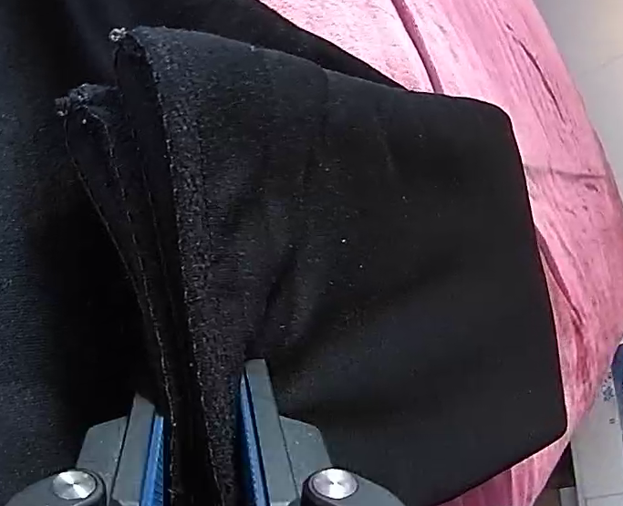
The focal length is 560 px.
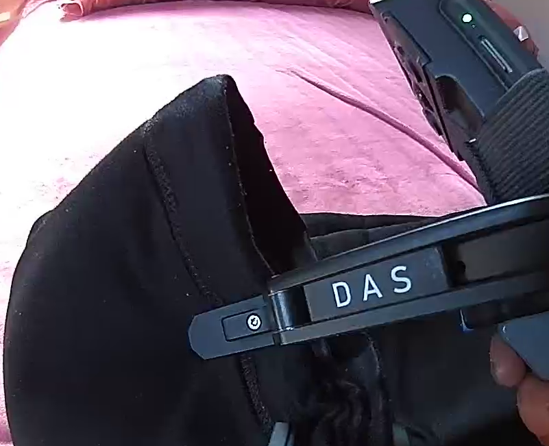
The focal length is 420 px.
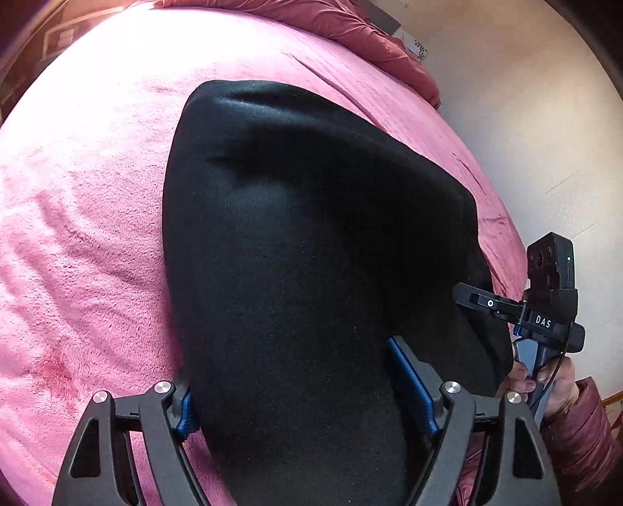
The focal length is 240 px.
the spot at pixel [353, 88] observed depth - 37 centimeters
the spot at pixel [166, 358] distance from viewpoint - 10 centimeters
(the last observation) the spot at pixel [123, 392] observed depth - 8 centimeters
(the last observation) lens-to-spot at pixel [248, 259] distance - 8 centimeters
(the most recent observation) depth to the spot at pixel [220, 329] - 7 centimeters
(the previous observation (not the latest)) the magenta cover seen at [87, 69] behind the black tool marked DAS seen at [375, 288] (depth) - 50 centimeters
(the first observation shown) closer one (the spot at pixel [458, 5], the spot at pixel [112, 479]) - the spot at pixel [112, 479]
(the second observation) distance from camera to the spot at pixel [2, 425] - 20 centimeters
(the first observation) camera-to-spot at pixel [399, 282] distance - 21 centimeters
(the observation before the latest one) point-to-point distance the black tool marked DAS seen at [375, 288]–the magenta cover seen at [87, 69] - 65 centimeters
